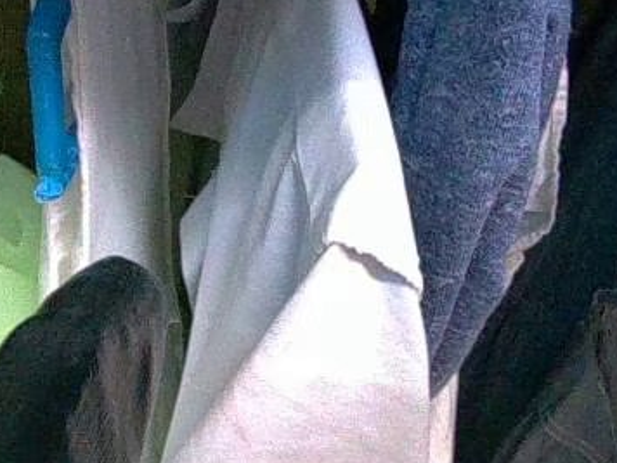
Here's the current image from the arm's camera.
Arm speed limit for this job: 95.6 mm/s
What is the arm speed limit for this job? The arm speed limit is 95.6 mm/s.
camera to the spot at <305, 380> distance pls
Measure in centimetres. 14.2
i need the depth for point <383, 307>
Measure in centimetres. 14.6
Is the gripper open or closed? No gripper can be clearly made out in this photo, so it isn't possible to tell.
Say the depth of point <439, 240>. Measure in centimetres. 16.0
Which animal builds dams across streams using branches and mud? The beaver
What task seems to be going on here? It looks like clothes or other fabrics are being handled or sorted, though the exact task isn't clear.
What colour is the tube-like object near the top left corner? Bright blue
